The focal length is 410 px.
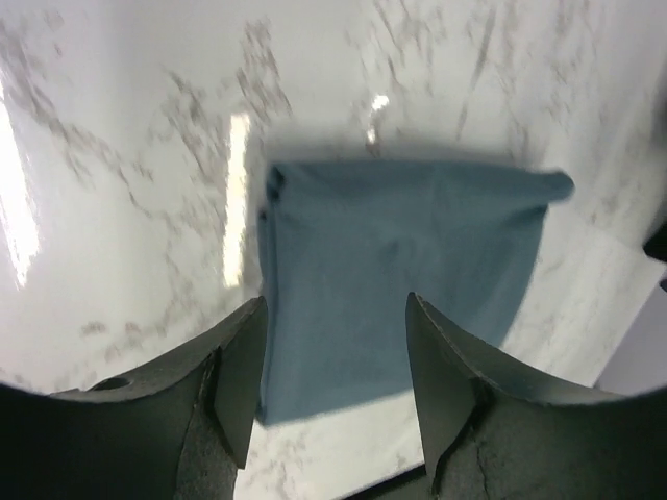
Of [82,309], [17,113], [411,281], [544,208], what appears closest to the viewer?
[17,113]

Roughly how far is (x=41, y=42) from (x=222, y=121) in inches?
3.12

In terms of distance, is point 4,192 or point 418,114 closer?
point 4,192

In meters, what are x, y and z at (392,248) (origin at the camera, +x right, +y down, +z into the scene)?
(0.036, -0.002, 0.277)

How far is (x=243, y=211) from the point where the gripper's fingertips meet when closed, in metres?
0.118

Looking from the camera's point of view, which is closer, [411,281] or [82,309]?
[82,309]

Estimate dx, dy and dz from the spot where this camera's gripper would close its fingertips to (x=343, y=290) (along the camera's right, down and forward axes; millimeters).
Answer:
(4, 7, 124)

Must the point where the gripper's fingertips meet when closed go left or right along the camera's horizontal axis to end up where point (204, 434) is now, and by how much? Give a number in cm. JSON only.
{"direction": "left", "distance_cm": 2.4}

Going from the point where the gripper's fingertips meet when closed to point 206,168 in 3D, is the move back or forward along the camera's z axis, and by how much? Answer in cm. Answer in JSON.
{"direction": "forward", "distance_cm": 7.2}

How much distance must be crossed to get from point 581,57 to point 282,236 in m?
0.274

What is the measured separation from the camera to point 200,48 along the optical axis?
0.631 feet

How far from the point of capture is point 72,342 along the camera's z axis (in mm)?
234

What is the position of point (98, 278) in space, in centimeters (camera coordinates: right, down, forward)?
(-13.3, 1.5, 22.3)

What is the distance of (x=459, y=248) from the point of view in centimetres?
31.8

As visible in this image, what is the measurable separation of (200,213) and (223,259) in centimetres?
3.6

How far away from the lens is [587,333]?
60.4cm

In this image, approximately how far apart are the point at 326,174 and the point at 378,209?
40mm

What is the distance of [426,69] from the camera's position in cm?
25.5

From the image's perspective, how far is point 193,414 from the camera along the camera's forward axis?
0.072m

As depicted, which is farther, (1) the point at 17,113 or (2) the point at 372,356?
(2) the point at 372,356

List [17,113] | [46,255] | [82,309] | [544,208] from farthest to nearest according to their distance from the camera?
[544,208]
[82,309]
[46,255]
[17,113]

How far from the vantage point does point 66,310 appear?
22.3 cm

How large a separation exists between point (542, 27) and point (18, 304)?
0.366 metres

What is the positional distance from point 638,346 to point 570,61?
2.103 feet

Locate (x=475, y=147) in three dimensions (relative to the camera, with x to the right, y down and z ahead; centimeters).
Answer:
(10.3, -7.9, 30.8)

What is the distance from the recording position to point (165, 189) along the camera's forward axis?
217 millimetres

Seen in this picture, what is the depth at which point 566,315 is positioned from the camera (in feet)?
1.763
